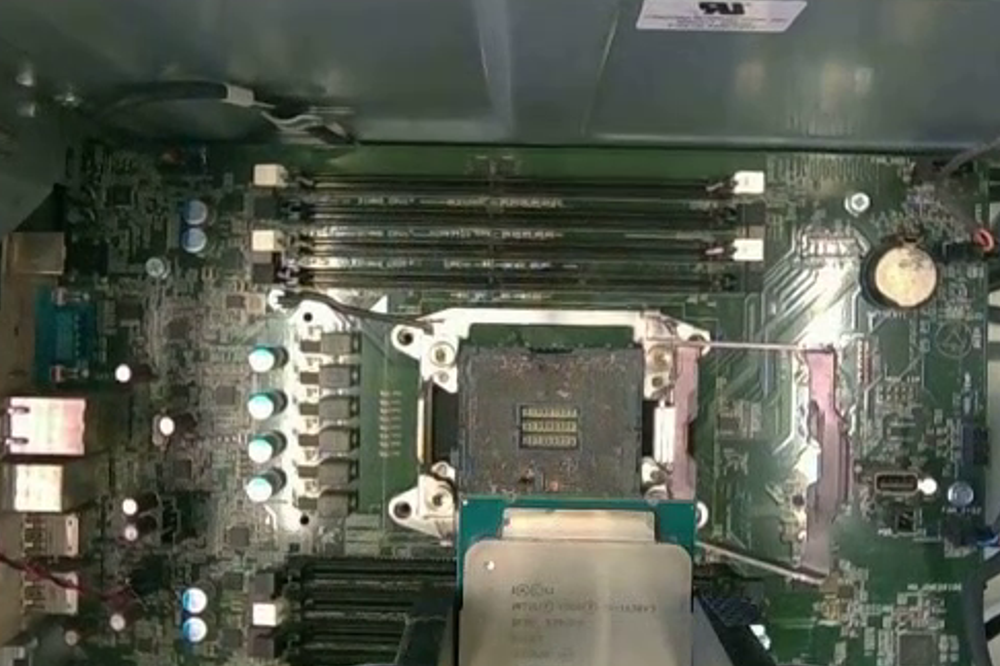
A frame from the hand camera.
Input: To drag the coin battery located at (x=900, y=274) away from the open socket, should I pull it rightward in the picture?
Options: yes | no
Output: yes
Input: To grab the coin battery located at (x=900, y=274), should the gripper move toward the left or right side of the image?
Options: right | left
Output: right
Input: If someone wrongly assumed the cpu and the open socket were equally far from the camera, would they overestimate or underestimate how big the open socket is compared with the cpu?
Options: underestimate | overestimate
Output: underestimate
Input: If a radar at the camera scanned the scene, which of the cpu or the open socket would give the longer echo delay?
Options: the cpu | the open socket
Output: the open socket
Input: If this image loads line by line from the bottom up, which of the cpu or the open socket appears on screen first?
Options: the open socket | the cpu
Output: the cpu
